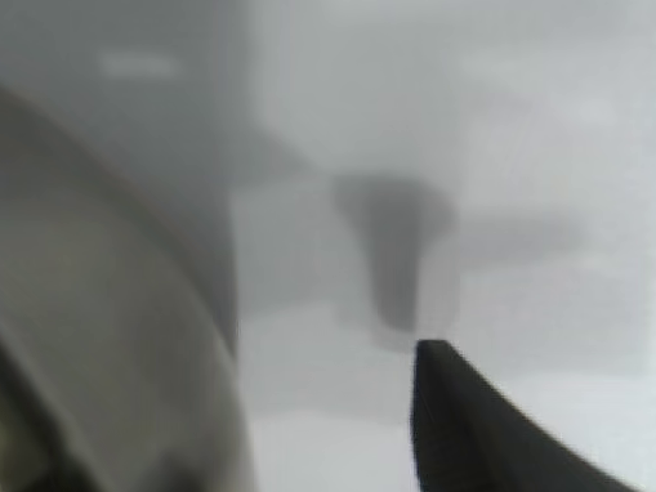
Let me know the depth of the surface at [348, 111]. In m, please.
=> 0.131 meters
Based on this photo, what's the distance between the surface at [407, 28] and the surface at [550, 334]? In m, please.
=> 0.067 meters
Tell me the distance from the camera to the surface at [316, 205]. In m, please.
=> 0.137 meters
